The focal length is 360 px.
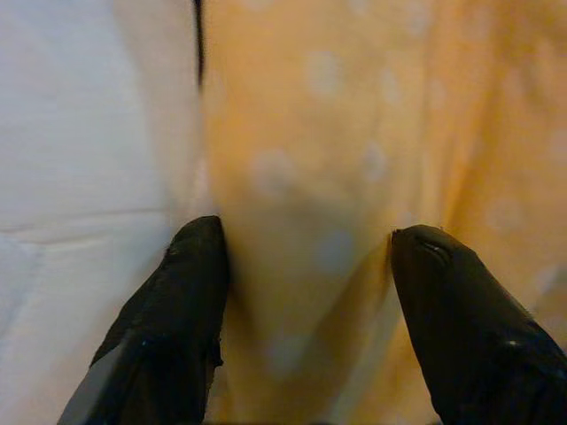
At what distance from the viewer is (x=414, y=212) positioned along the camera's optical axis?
0.333ft

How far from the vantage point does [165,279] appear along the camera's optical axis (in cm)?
7.1

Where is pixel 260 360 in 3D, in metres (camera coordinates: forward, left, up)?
(0.093, 0.007, -0.038)

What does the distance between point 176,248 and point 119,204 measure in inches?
0.84

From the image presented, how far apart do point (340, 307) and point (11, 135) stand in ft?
0.28

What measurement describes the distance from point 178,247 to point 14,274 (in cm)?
4.1

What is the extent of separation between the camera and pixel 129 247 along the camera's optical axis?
0.299 feet

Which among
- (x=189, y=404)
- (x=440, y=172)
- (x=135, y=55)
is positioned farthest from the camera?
(x=440, y=172)

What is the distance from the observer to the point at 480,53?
0.363 feet

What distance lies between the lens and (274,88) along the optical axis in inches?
3.09

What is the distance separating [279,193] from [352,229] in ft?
0.07

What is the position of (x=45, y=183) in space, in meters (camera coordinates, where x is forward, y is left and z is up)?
(0.082, 0.055, 0.007)

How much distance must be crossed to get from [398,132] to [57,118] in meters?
0.08

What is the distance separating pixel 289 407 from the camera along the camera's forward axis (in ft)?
0.32

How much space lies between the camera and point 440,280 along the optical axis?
0.07 m

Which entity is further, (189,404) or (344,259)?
(344,259)

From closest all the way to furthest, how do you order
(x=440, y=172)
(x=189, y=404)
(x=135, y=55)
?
1. (x=189, y=404)
2. (x=135, y=55)
3. (x=440, y=172)

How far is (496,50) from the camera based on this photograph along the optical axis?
0.11 m

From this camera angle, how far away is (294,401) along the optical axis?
0.317 feet

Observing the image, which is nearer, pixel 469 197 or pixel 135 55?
pixel 135 55

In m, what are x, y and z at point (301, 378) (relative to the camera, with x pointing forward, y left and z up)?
(0.096, -0.004, -0.044)
